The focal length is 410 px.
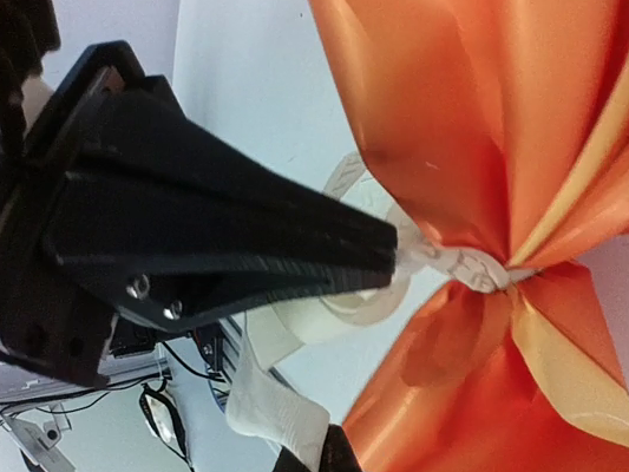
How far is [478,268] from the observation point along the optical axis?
11.7 centimetres

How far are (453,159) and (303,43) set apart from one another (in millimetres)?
220

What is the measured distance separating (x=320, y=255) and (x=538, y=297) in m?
0.08

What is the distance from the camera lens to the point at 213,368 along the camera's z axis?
0.50 meters

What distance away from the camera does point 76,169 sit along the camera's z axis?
0.273ft

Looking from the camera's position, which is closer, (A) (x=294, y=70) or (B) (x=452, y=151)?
(B) (x=452, y=151)

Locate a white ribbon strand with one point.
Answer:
(281, 411)

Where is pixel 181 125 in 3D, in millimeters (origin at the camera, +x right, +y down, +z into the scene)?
(-32, -26, 91)

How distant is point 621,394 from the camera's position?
0.10 m

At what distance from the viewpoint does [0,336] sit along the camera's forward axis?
0.07 m

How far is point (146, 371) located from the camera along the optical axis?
2.464 ft

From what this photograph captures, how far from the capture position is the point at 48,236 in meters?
0.07

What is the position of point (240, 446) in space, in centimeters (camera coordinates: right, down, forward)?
(-10.3, 29.2, 50.7)

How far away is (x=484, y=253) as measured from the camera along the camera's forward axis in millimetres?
117

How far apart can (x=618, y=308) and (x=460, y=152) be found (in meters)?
0.10

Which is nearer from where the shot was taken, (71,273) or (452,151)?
(71,273)

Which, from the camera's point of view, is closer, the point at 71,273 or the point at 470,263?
the point at 71,273

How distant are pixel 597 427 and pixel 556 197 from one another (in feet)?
0.26
